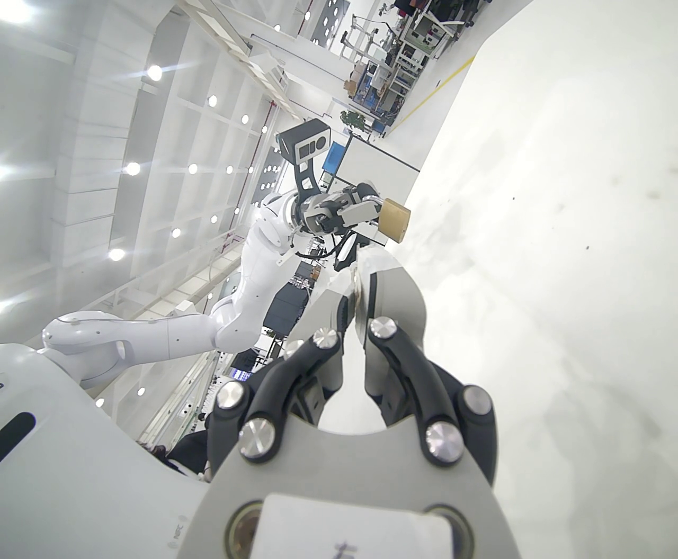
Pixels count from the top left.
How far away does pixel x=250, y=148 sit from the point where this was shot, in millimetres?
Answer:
5916 millimetres
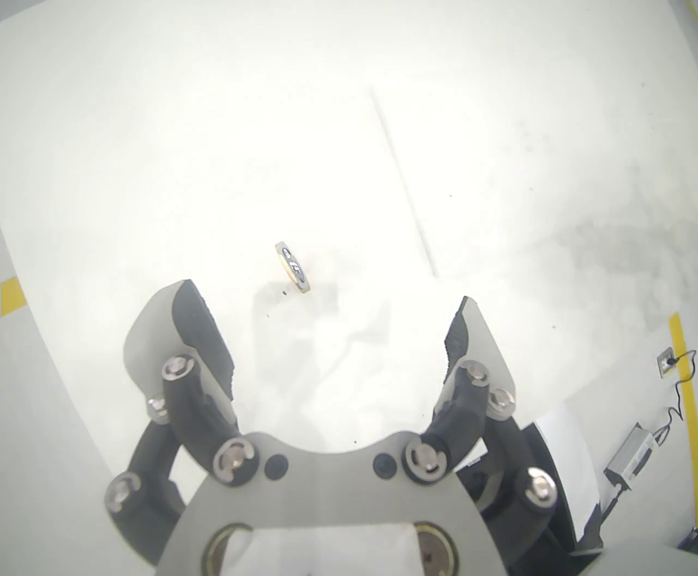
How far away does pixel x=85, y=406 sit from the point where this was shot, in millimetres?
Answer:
213 millimetres
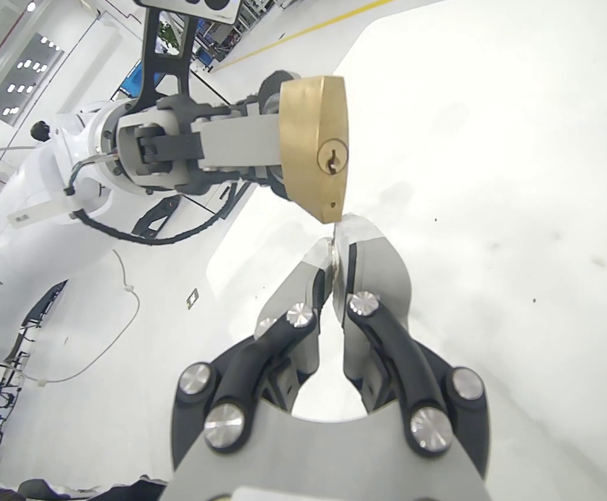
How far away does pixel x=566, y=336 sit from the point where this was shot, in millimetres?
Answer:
156 millimetres
